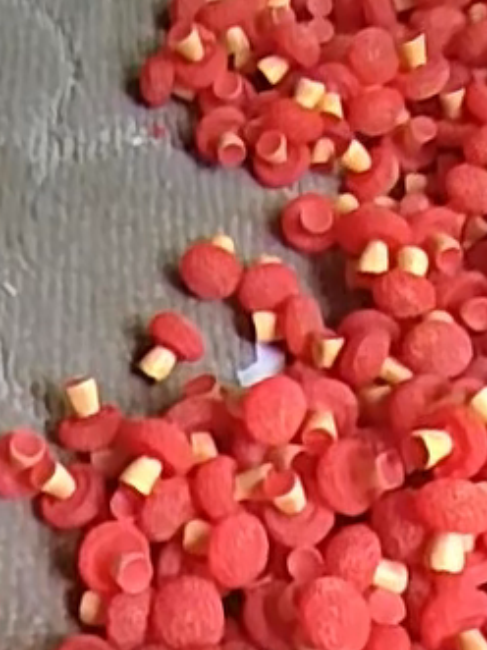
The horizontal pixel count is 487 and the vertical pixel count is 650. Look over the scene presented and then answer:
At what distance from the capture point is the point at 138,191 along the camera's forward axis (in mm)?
468

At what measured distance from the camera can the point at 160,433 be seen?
0.379 metres

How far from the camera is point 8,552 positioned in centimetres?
39.2

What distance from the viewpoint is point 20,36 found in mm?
505

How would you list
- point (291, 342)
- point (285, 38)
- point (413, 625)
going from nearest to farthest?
point (413, 625), point (291, 342), point (285, 38)

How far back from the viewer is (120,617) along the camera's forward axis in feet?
1.197

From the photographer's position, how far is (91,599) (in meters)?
0.376

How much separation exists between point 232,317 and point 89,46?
14.4cm

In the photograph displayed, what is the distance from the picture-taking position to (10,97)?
48.6 centimetres

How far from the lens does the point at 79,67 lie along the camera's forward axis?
19.79 inches

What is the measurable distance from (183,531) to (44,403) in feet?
0.255

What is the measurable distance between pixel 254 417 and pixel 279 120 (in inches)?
5.30

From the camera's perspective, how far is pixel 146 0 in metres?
0.521

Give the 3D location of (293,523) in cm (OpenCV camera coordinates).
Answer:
(1.5, 5.9, 36.6)

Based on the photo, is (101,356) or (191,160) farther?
(191,160)

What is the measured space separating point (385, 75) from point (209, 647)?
0.228m

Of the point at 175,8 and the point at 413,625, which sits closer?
the point at 413,625

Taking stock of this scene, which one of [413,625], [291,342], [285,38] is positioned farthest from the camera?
[285,38]

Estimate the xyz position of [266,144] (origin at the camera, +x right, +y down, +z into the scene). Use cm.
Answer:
(0.8, -6.8, 45.6)

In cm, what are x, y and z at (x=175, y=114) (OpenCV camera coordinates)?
(-2.7, -8.5, 48.7)

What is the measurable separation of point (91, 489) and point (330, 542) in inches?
3.15

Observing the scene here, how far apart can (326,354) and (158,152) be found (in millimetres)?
118

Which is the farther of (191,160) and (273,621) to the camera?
(191,160)
